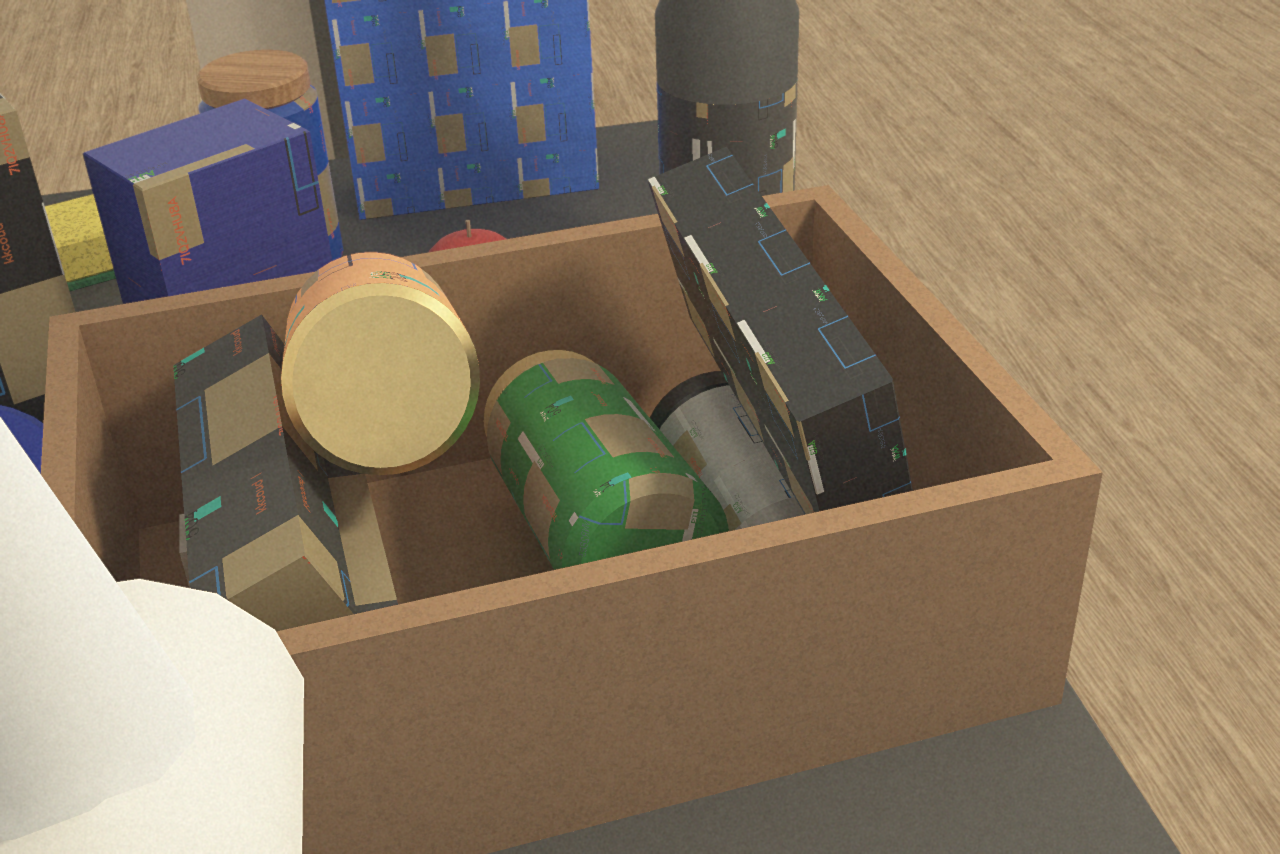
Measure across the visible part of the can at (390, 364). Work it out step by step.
True span ~ 7.2 cm
Edge pixels: (284, 353), (479, 375)
Span in pixels = sqrt((479 - 284)**2 + (375 - 353)**2) = 196 px
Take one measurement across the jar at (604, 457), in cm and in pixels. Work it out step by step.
True span ~ 6.9 cm
Edge pixels: (518, 506), (657, 427)
Span in pixels = sqrt((657 - 518)**2 + (506 - 427)**2) = 160 px
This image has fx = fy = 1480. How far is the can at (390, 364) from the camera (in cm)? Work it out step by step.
Distance = focal length * true span / span in pixels = 1480 * 7.2 / 196 = 54.4 cm
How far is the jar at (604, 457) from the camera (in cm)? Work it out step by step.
Distance = focal length * true span / span in pixels = 1480 * 6.9 / 160 = 63.8 cm
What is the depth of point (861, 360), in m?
0.541
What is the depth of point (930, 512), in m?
0.532
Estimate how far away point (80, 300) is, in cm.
92.7
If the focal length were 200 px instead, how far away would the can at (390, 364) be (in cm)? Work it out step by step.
Distance = focal length * true span / span in pixels = 200 * 7.2 / 196 = 7.3 cm
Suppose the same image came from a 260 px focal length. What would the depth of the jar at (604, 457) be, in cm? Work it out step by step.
Distance = focal length * true span / span in pixels = 260 * 6.9 / 160 = 11.2 cm
